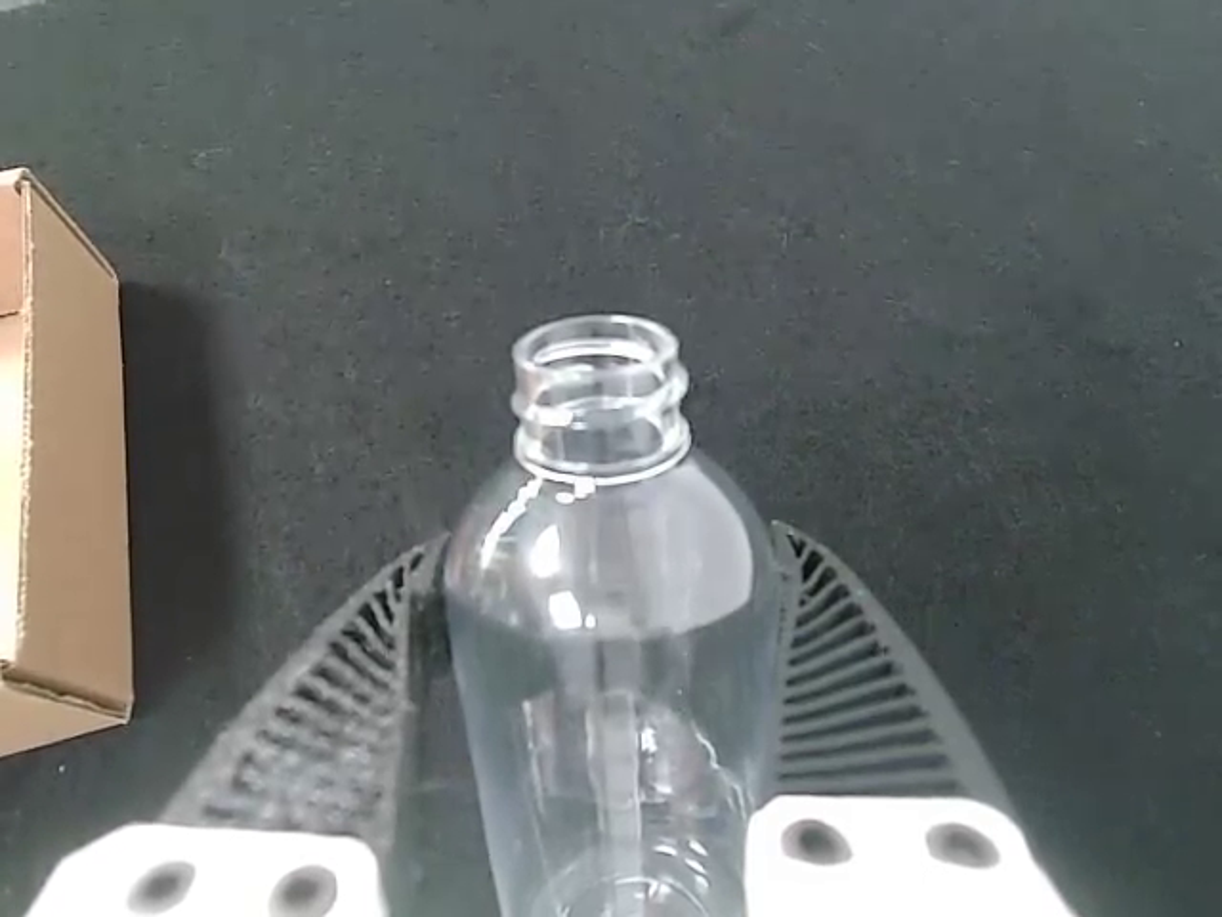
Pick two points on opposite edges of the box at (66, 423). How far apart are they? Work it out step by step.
Actual size ≈ 15.6 cm
Endpoints: (66, 214), (66, 738)
Size in pixels = 738 − 214 = 524 px
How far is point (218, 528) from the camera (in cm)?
25.5
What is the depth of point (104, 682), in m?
0.219
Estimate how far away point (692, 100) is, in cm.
31.4
